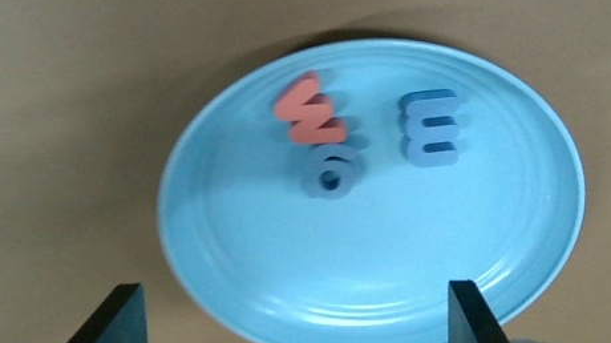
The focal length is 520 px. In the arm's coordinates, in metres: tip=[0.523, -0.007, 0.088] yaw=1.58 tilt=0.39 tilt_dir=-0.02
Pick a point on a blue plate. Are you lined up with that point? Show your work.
Blue plate: pixel (316, 278)
Spot straight below the gripper: (308, 147)
Offset right in the image: about 0.001 m
Offset up in the image: about -0.091 m
Image right, in the arm's axes = (cos(yaw), sin(yaw)) = (cos(1.58), sin(1.58)) = (-0.009, 1.000)
Image up, in the arm's axes = (-sin(yaw), cos(yaw)) = (-1.000, -0.009)
Move = offset right * image right + offset up * image up = 0.001 * (-0.009, 1.000) + (-0.091) * (-1.000, -0.009) = (0.091, 0.002) m
Target = tip + move = (0.523, -0.007) + (0.091, 0.002) = (0.614, -0.005) m
Length of the move = sqrt(0.091^2 + 0.002^2) = 0.091 m
Lined up (within 0.02 m)? 0.091 >= 0.02, so no
